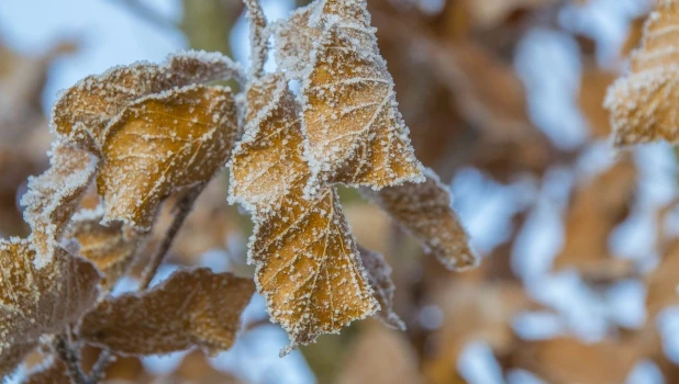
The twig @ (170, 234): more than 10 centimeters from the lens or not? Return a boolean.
True

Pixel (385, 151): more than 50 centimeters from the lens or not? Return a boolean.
False

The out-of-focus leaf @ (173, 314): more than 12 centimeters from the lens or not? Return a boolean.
True

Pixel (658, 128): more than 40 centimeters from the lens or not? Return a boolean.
False

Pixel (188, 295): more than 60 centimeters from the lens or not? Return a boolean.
False

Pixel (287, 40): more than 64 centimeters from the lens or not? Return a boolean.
False

